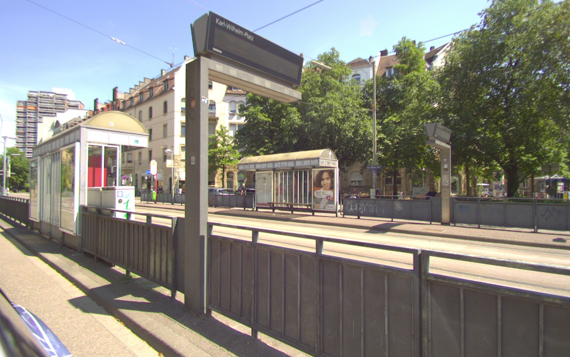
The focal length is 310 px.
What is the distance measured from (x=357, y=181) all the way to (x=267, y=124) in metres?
17.8

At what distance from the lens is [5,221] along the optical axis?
42.6ft

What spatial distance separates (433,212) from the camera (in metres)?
10.8

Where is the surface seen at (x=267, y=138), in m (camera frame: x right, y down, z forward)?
(-1.69, -3.76, 29.56)

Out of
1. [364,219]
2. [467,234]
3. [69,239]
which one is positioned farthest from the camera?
[364,219]

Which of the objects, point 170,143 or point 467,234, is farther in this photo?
point 170,143

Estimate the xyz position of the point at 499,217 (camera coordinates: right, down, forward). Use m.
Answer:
(6.63, 1.16, 9.49)

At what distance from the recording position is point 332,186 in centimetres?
1351

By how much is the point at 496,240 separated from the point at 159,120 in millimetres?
47329

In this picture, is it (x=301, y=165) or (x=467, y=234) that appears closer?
(x=467, y=234)

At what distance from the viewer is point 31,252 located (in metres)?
6.72

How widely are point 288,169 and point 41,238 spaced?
967 centimetres

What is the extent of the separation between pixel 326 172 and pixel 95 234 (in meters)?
9.80

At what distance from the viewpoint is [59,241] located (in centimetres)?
723

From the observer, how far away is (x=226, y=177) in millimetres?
45735

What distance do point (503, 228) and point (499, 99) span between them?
1048cm

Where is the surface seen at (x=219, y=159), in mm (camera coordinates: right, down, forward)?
(-9801, -2789, 45458)

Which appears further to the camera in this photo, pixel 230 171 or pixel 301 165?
pixel 230 171

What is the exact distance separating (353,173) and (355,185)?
1647 mm

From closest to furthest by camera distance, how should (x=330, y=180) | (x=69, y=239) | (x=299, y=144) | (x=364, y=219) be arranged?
(x=69, y=239)
(x=364, y=219)
(x=330, y=180)
(x=299, y=144)

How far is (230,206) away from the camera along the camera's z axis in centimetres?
1841

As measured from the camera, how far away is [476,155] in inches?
715

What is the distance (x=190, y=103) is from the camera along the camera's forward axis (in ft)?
10.9
